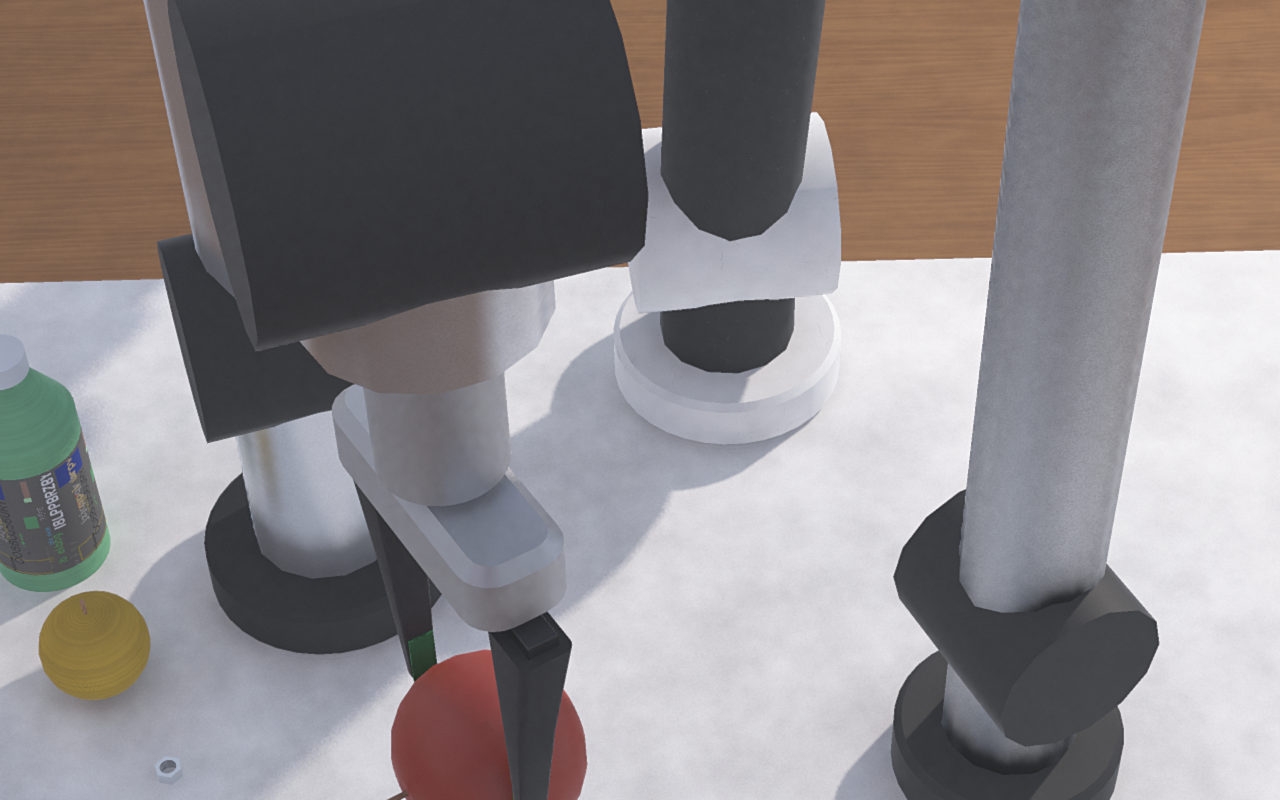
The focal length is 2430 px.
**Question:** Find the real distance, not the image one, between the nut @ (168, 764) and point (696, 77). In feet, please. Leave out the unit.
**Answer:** 1.5

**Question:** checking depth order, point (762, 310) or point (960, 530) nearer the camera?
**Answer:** point (960, 530)

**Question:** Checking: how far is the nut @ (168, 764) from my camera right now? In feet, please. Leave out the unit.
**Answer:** 4.3

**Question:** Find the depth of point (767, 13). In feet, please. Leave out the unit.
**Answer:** 3.9

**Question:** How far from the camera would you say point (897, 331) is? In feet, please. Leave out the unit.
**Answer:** 5.0

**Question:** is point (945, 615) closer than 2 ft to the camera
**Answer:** No.

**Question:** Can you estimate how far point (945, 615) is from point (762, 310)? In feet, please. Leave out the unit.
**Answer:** 1.0

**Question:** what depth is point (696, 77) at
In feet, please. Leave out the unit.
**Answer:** 4.1

